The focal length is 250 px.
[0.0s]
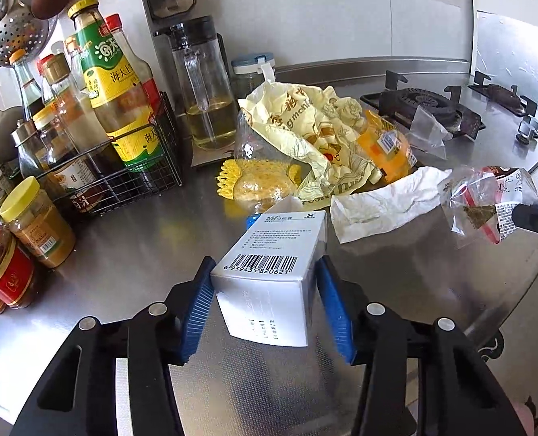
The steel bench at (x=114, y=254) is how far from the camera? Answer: about 0.243 meters
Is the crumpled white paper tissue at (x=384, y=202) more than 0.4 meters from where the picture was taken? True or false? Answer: false
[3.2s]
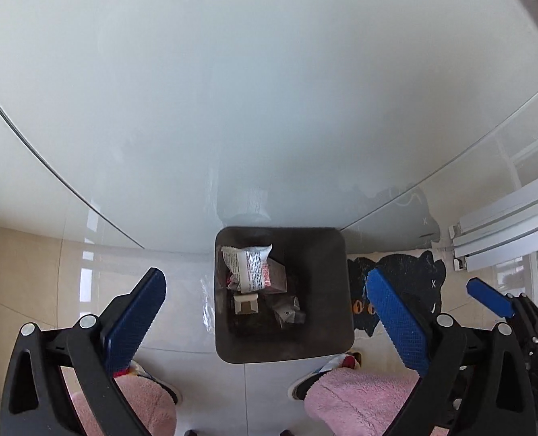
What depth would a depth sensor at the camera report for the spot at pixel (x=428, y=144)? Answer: about 0.158 meters
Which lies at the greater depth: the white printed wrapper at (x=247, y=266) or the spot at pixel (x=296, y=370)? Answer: the spot at pixel (x=296, y=370)
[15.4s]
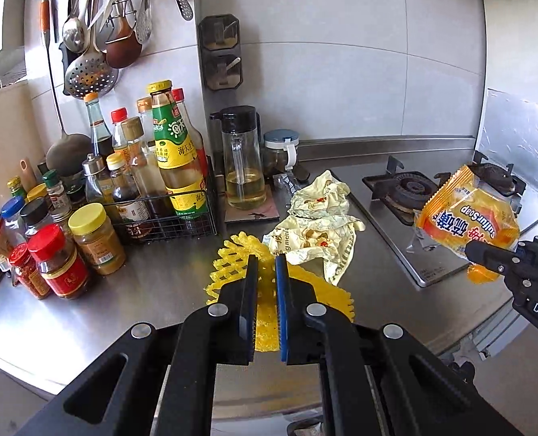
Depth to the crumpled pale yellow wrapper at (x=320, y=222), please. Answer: about 0.369 meters
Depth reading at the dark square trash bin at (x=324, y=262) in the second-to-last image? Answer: about 0.415 meters
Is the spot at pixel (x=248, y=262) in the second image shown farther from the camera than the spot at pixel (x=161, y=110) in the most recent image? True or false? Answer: true
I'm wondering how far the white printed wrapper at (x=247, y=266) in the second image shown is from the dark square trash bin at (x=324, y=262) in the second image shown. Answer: about 0.131 meters
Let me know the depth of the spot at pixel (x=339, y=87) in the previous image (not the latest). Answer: about 0.111 meters
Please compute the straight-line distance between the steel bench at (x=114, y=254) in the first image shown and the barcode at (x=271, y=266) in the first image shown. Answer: about 0.224 meters
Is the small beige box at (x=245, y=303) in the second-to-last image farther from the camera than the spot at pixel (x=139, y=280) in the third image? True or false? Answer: true
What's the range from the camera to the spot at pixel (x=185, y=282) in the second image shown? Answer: about 0.643 meters
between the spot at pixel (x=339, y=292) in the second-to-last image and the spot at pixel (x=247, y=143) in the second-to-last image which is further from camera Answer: the spot at pixel (x=339, y=292) in the second-to-last image
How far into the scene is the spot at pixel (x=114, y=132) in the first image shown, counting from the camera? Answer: about 0.238 meters
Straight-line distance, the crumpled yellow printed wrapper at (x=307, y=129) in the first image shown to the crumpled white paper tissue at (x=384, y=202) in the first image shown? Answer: about 0.103 meters
